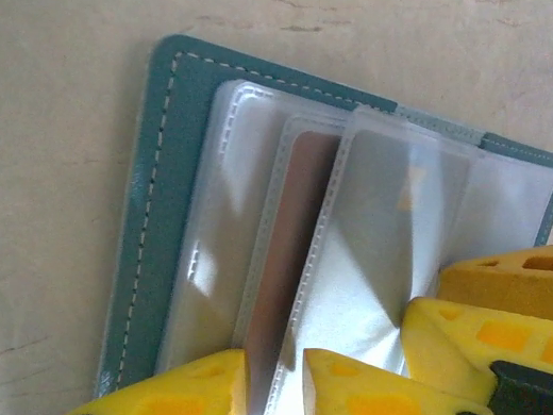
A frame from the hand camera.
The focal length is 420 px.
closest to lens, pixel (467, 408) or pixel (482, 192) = pixel (467, 408)
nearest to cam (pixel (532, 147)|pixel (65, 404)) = pixel (65, 404)
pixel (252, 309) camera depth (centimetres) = 9.1
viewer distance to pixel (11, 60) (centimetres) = 6.2
